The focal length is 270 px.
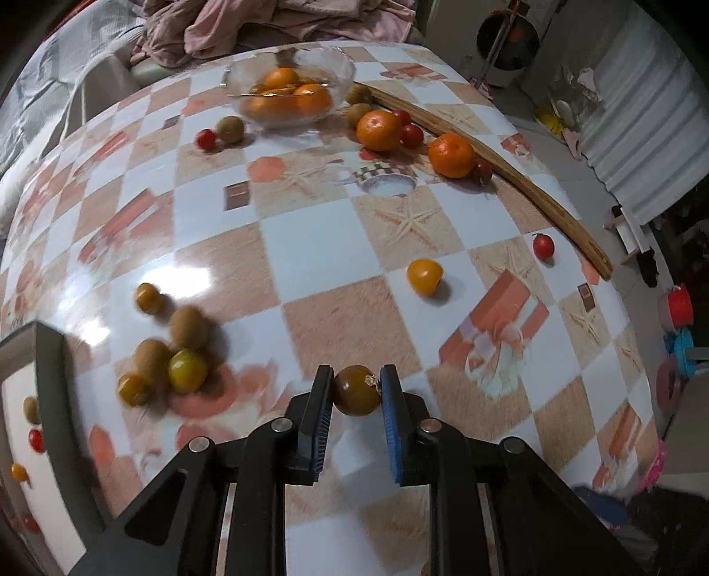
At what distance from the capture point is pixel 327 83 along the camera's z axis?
22.4 centimetres

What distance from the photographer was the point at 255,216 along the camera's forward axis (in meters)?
0.173

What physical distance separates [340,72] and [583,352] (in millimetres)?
350

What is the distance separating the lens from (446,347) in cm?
15.9

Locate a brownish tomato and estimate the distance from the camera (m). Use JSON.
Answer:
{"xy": [356, 390], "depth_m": 0.110}

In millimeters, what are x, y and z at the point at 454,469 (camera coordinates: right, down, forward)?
(26, 44, 59)

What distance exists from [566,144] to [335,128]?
2.138 metres

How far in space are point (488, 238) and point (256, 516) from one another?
21.5 cm

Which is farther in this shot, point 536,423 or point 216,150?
point 216,150

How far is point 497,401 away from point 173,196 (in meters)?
0.282

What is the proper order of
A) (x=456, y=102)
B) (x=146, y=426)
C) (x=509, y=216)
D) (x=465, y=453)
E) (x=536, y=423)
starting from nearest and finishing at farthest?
(x=465, y=453)
(x=146, y=426)
(x=536, y=423)
(x=509, y=216)
(x=456, y=102)

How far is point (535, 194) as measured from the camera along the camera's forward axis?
0.202 meters

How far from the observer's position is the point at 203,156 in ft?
0.619

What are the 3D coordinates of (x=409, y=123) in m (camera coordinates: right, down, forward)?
(0.047, -0.161, 0.206)

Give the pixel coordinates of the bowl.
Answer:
(341, 66)

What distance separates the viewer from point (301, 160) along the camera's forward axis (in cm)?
19.5

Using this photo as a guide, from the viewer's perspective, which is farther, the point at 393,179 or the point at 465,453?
the point at 393,179

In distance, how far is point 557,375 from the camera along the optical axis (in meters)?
0.161

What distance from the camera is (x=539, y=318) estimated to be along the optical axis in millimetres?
174
